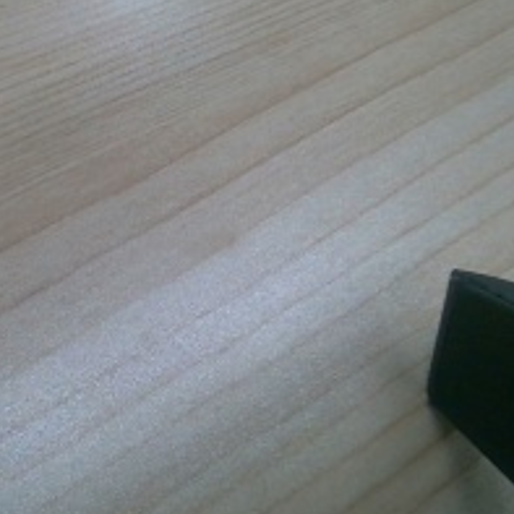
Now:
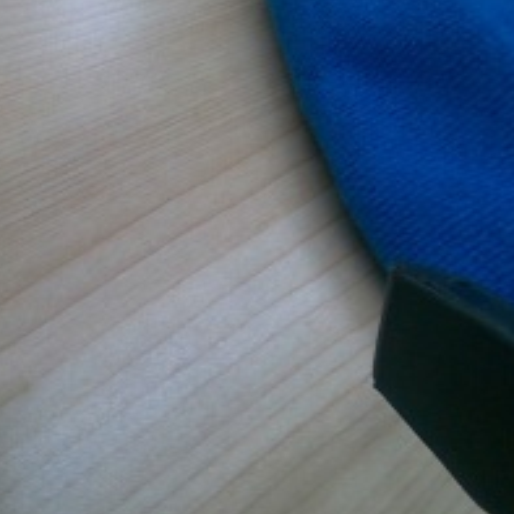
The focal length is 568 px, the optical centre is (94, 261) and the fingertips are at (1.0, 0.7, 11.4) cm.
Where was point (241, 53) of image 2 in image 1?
out of view
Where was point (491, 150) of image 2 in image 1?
out of view
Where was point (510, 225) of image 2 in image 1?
out of view
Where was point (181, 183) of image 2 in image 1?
[390, 31]
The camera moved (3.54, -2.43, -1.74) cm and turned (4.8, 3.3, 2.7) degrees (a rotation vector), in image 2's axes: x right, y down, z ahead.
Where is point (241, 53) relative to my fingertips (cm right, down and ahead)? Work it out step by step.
Same point in image 1: out of view, so can't triangulate
Depth ~ 18.8 cm
Right of the camera = (x - centre x) * depth / focal length = (241 - 94) * 18.8 / 568 = 4.9 cm
Down from the camera = (y - centre y) * depth / focal length = (53 - 261) * 18.8 / 568 = -6.9 cm
From the fingertips = (right, down, depth) - fingertips = (4.9, -6.9, 18.8) - (1.0, 0.7, 11.4) = (3.9, -7.6, 7.4) cm
Would closing now pinch that exact spot? no
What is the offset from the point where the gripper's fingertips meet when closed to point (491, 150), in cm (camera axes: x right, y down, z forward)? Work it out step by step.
Same point in image 1: out of view, so can't triangulate
Depth ~ 14.2 cm
Right of the camera = (x - centre x) * depth / focal length = (491 - 94) * 14.2 / 568 = 9.9 cm
Down from the camera = (y - centre y) * depth / focal length = (150 - 261) * 14.2 / 568 = -2.8 cm
From the fingertips = (right, down, depth) - fingertips = (9.9, -2.8, 14.2) - (1.0, 0.7, 11.4) = (8.9, -3.5, 2.8) cm
Would closing now pinch that exact spot? no
